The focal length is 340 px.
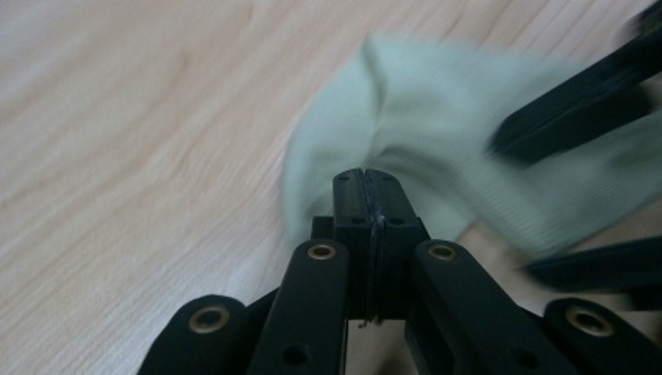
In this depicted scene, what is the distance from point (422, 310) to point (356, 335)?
33mm

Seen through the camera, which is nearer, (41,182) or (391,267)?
(391,267)

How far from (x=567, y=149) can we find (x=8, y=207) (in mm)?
199

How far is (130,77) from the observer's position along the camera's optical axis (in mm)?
159

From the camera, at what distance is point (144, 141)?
0.465ft

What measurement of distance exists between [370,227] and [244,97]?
0.319 ft

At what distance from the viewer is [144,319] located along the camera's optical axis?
0.359 ft

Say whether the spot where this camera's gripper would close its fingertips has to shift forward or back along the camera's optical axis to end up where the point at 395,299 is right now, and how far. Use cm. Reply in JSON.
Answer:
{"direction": "back", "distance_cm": 3.6}

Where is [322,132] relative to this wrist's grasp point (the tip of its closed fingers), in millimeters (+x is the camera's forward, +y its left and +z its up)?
(5, 13, 27)

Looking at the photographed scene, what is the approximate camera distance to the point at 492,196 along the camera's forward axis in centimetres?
9.8

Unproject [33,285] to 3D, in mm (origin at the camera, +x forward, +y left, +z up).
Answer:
(118, 105, -34)

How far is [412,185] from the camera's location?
0.106m

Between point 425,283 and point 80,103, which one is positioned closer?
point 425,283

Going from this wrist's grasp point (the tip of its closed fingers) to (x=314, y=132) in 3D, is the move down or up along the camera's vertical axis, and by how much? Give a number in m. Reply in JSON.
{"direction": "up", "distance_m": 0.027}

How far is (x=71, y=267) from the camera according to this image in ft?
0.393

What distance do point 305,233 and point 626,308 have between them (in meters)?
0.086

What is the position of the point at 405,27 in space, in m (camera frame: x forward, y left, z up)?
(0.157, -0.034, 0.075)

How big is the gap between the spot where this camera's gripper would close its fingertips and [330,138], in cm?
2.6

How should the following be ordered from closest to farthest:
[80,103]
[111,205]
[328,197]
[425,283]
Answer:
[425,283] → [328,197] → [111,205] → [80,103]

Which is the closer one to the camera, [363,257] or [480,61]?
[363,257]

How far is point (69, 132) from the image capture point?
148 mm

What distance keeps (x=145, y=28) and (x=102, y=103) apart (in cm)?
4.9

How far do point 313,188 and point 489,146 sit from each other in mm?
57

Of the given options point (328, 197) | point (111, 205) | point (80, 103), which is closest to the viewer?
point (328, 197)

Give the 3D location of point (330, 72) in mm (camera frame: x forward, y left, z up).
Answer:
(149, 0, 51)

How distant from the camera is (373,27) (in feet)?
0.522

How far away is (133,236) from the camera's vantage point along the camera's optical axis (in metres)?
0.123
